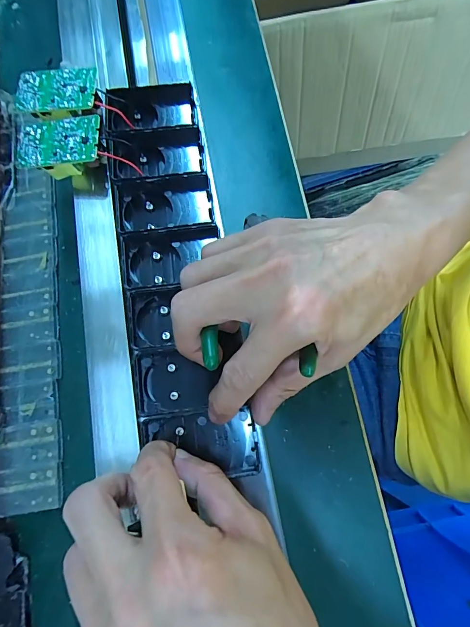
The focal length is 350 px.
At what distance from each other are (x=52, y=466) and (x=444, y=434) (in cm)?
37.0

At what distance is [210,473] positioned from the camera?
7.68 inches

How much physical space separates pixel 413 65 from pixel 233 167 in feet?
1.18

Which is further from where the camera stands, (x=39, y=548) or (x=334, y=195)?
(x=334, y=195)

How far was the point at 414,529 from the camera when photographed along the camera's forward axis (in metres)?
0.56

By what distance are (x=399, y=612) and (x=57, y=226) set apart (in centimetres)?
43.3

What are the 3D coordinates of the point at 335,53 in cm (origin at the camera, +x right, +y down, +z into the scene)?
(13.4, -34.5, 46.6)

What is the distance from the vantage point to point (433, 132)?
58.3 cm

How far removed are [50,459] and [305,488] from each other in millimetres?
205

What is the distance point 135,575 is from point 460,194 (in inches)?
10.18

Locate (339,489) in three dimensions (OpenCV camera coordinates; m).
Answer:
(0.084, 0.141, 0.281)

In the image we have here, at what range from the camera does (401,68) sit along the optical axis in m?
0.50

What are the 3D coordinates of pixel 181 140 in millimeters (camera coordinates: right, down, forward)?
(-43, -140, 285)

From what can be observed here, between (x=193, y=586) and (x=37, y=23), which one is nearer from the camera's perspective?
(x=193, y=586)

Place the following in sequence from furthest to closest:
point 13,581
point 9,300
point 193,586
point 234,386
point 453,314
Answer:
1. point 453,314
2. point 9,300
3. point 13,581
4. point 234,386
5. point 193,586

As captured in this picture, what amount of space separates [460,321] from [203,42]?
0.41 metres

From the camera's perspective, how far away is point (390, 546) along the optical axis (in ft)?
0.90

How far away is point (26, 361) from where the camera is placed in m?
0.30

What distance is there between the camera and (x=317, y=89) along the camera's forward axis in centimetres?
50.4

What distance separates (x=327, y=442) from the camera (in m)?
0.29

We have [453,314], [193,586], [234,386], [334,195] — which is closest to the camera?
[193,586]

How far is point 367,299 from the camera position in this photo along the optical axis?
17.9 centimetres
